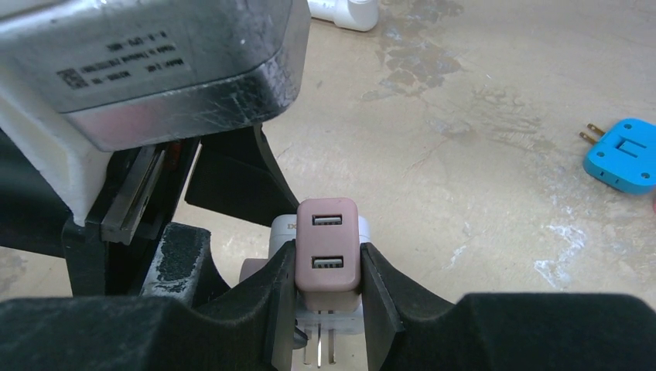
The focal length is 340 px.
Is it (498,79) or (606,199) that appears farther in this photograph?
(498,79)

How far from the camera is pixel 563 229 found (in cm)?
29.7

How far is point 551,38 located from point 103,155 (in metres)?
0.442

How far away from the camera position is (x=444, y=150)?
33.8 cm

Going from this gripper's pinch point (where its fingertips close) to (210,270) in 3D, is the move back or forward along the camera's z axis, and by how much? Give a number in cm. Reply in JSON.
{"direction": "back", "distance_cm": 5.4}

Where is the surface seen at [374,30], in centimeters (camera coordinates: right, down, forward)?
(4.9, -19.2, 40.2)

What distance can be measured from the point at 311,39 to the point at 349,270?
1.175ft

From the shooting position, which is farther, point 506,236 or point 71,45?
point 506,236

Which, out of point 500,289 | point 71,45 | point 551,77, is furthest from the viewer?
point 551,77

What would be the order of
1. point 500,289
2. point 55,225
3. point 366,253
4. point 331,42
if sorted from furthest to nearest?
point 331,42
point 500,289
point 366,253
point 55,225

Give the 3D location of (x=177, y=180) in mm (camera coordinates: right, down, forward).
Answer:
(-56, -3, 119)

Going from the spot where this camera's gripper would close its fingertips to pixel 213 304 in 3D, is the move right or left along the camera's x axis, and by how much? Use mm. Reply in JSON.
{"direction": "left", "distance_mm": 27}

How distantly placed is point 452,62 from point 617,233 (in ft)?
0.756

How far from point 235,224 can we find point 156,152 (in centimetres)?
25.4

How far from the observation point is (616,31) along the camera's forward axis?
35.8 cm

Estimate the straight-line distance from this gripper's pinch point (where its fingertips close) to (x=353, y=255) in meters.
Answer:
0.021

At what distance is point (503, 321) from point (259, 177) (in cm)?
14.9

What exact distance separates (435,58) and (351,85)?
0.324 feet

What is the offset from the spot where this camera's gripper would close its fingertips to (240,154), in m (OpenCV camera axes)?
(-0.043, -0.043, 0.010)

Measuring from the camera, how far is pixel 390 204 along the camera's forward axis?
32.7 cm

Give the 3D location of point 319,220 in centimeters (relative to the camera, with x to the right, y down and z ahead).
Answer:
(-0.6, 1.3, 13.9)

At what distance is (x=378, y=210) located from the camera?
12.86 inches

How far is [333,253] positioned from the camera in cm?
13.1

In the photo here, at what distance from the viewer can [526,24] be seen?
1.236 feet

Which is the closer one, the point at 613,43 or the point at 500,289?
the point at 500,289

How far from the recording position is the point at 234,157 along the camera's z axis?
16.0 centimetres

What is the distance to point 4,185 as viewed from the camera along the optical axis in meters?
0.090
